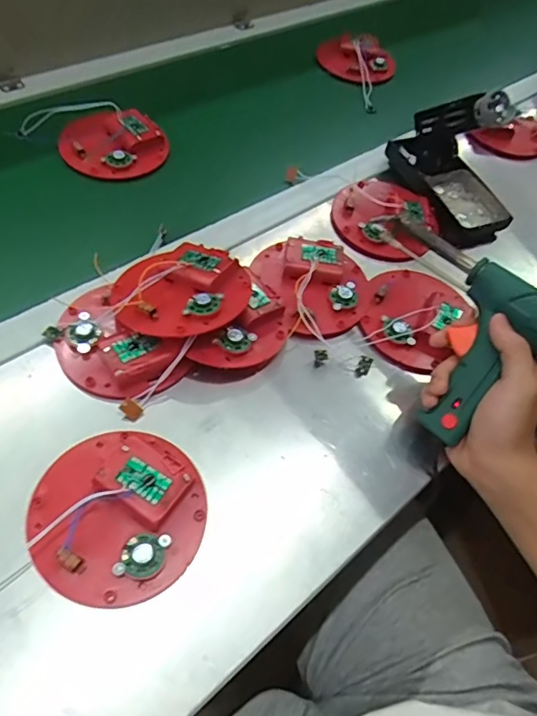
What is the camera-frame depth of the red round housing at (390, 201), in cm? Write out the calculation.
Edges: (330, 220), (436, 220)
True size across the view ≈ 11.9 cm
Apparent size = 436 - 330 = 106 px
Focal length ≈ 520 px
Distance from the camera = focal length × true size / apparent size = 520 × 11.9 / 106 = 58.4 cm
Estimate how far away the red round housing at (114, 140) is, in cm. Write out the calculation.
Edges: (57, 150), (168, 140)
True size across the view ≈ 13.0 cm
Apparent size = √((168 - 57)² + (150 - 140)²) = 111 px
Distance from the camera = focal length × true size / apparent size = 520 × 13.0 / 111 = 60.9 cm
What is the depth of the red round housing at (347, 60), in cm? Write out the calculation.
Edges: (315, 59), (395, 61)
True size across the view ≈ 12.5 cm
Apparent size = √((395 - 315)² + (61 - 59)²) = 80 px
Distance from the camera = focal length × true size / apparent size = 520 × 12.5 / 80 = 81.2 cm
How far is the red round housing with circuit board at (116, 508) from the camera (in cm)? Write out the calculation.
Edges: (25, 519), (206, 519)
True size across the view ≈ 12.9 cm
Apparent size = 206 - 25 = 181 px
Distance from the camera = focal length × true size / apparent size = 520 × 12.9 / 181 = 37.1 cm
